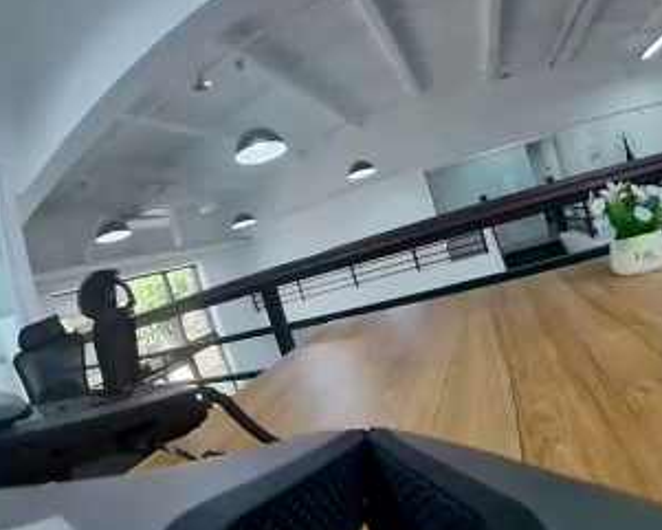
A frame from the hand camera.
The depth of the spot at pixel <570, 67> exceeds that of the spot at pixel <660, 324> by 417 centimeters.
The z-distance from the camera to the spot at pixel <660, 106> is 379 centimeters.
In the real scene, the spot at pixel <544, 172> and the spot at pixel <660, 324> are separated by 604 centimeters, point to point.
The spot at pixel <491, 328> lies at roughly 56 centimeters from the camera.
